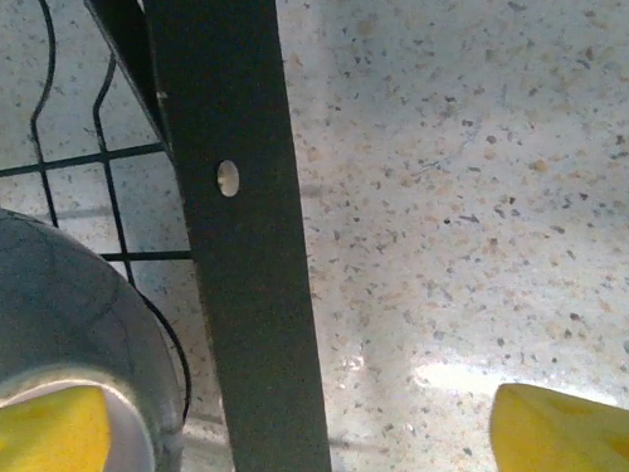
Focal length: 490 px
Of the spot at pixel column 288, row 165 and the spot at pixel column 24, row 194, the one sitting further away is the spot at pixel column 24, row 194.
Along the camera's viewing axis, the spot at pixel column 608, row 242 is 5.1 inches out.
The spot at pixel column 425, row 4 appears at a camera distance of 5.2 inches.
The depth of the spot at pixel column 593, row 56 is 4.7 inches.
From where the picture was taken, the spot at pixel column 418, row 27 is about 5.3 inches away.
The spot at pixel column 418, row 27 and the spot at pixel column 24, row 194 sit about 7.7 inches from each other.
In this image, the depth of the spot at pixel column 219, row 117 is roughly 4.1 inches.
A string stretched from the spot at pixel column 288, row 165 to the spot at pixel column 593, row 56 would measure 3.1 inches.
